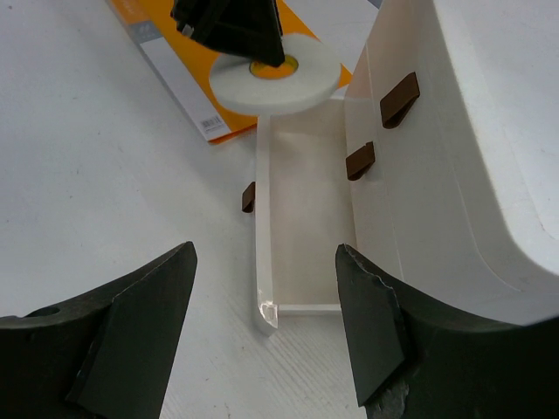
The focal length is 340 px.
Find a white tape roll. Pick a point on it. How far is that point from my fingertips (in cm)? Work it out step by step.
Where the fingertips would meet: pixel (265, 252), depth ≈ 14.9 cm
White tape roll: pixel (245, 93), depth ≈ 27.0 cm
Forward = object depth - fingertip depth = 27.0 - 14.9 = 12.1 cm
Right of the fingertips ≈ -2.0 cm
Down from the fingertips ≈ -11.2 cm
Straight-line distance = √(forward² + right² + down²) = √(12.1² + (-2.0)² + (-11.2)²) = 16.6 cm
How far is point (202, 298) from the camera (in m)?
0.356
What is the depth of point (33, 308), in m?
0.332
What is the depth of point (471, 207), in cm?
16.5
